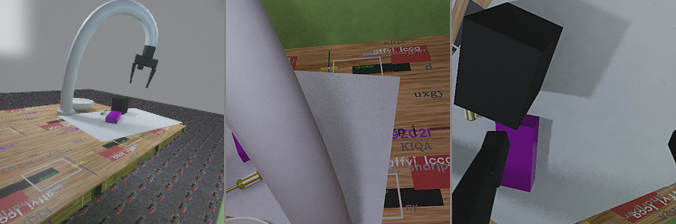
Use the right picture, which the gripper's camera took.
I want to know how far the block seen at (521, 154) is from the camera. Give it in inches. 13.1 in
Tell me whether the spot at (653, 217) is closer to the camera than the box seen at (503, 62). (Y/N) N
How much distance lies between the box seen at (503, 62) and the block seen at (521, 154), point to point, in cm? 17.7 cm
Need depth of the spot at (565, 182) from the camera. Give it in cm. 39.2 cm
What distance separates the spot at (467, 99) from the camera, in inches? 8.6 in
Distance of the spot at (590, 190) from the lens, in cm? 39.2 cm
